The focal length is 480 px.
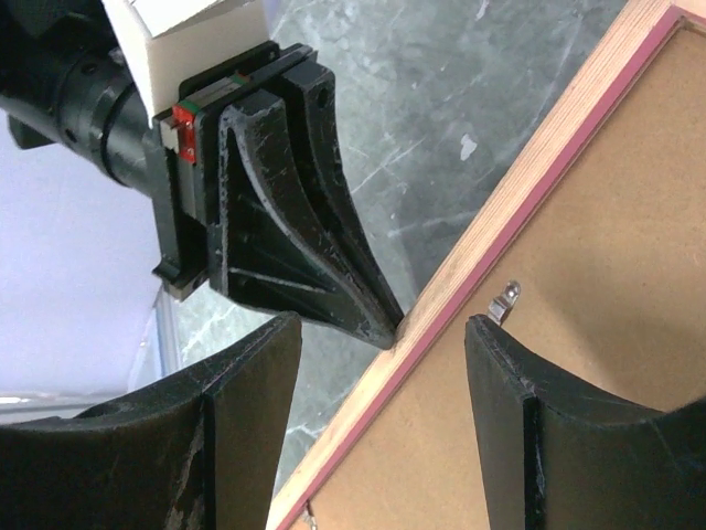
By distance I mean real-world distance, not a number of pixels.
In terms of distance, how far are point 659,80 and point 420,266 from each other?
13.4 centimetres

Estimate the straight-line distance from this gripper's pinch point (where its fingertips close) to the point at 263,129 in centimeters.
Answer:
7.5

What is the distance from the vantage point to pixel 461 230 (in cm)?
22.3

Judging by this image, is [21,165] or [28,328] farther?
[28,328]

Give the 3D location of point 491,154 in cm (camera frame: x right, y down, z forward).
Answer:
(6.3, -5.1, 21.3)

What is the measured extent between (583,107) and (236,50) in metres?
0.123

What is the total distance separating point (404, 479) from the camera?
0.727 ft

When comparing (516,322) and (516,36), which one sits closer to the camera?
(516,322)

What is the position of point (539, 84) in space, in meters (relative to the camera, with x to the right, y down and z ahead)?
(0.079, -0.076, 0.194)

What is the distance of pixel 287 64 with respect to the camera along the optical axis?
179 millimetres

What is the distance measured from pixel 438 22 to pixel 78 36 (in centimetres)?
17.0

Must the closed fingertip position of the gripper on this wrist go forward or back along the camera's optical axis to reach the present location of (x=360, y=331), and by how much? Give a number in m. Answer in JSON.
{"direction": "forward", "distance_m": 0.075}

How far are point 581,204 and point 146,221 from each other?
56.3 centimetres

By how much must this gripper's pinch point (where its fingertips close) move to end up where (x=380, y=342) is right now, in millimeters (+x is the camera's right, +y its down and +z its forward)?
(3, 18, 74)

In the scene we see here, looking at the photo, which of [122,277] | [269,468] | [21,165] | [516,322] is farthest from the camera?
[122,277]

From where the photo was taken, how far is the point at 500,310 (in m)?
0.185

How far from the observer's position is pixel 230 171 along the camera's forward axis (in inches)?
6.79

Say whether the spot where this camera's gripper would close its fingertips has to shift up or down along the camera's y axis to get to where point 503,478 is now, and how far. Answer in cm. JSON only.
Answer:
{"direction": "down", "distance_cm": 2.5}

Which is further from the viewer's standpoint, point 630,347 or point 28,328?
point 28,328

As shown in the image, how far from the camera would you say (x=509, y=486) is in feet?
0.286

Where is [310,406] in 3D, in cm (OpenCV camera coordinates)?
(-2.7, 9.4, 32.4)

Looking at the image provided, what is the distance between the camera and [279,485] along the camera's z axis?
34.2 centimetres

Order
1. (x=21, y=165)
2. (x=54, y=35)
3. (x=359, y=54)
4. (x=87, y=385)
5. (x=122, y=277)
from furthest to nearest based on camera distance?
(x=87, y=385)
(x=122, y=277)
(x=21, y=165)
(x=359, y=54)
(x=54, y=35)

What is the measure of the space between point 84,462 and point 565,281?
0.153 metres

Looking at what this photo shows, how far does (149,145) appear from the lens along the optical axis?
0.549ft

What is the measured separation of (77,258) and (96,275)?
0.119 feet

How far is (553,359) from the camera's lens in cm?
16.4
